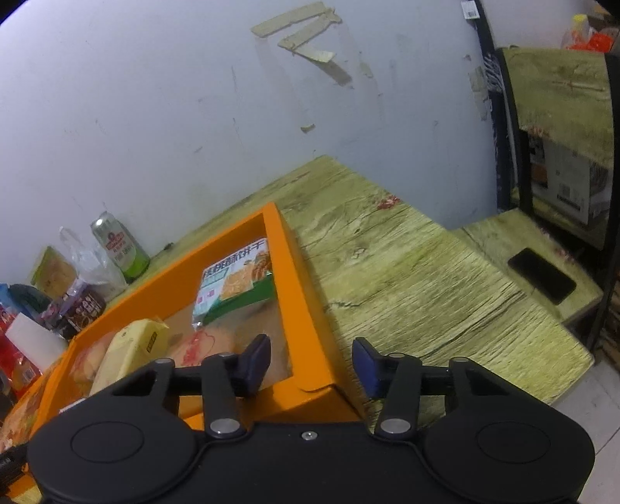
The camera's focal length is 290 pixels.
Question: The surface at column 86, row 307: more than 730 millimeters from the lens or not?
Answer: no

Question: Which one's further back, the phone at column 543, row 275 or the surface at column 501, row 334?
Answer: phone at column 543, row 275

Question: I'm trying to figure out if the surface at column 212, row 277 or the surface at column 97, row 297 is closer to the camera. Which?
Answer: surface at column 212, row 277

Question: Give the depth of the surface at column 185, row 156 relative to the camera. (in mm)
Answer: 524

